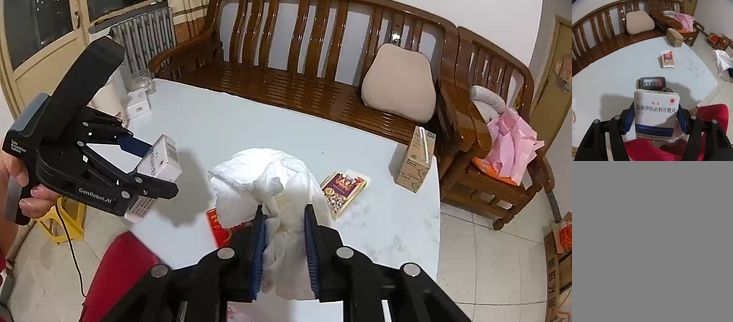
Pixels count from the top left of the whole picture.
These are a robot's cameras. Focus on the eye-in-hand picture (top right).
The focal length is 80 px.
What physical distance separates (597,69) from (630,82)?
237 millimetres

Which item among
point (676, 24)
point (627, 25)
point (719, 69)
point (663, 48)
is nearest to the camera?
point (719, 69)

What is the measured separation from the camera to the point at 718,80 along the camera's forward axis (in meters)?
0.921

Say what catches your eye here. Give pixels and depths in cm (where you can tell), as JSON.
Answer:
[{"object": "pale table", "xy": [606, 74], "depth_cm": 33.5}, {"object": "brown drink carton", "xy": [674, 37], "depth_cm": 36.9}, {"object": "tissue", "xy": [722, 60]}, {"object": "dark box", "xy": [652, 82], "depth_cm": 28.5}, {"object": "yellow snack packet", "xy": [668, 59], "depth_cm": 33.8}]

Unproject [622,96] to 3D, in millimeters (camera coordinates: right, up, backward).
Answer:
(-121, -62, -287)

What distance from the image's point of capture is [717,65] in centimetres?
7.9

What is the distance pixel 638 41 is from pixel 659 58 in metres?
0.602

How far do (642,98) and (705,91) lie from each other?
335 mm

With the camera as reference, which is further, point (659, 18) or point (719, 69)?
point (659, 18)

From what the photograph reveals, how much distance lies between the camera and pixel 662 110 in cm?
9.1

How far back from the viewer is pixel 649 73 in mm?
335

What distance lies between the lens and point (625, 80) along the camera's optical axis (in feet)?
1.045

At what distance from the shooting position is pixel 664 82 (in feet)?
0.943

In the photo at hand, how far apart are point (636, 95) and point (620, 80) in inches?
10.05

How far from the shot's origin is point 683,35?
896mm

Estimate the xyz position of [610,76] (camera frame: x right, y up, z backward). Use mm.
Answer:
(-203, 22, -329)

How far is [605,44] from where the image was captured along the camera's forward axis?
83.6 centimetres

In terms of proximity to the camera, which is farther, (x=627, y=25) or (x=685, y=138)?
(x=627, y=25)
